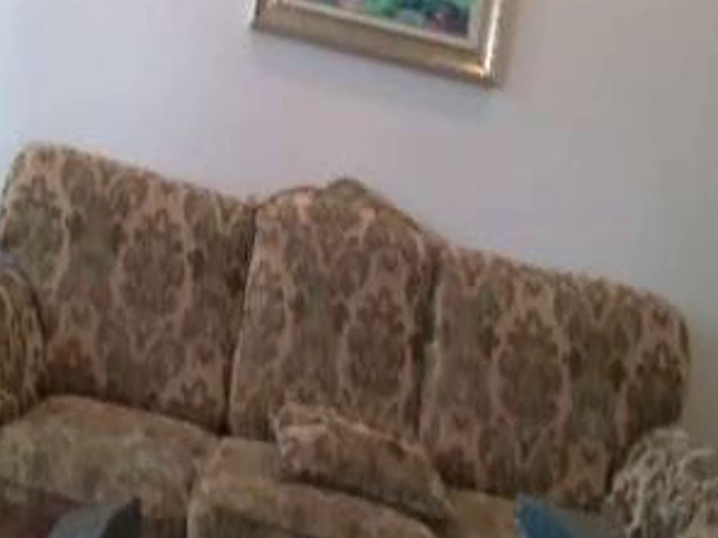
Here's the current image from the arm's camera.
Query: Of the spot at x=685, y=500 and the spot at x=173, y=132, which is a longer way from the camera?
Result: The spot at x=173, y=132
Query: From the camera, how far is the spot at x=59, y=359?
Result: 2.15 metres
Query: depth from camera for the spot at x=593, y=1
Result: 2.62 metres
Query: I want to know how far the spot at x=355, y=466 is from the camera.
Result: 1.82 metres
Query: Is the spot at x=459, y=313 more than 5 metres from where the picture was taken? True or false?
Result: False
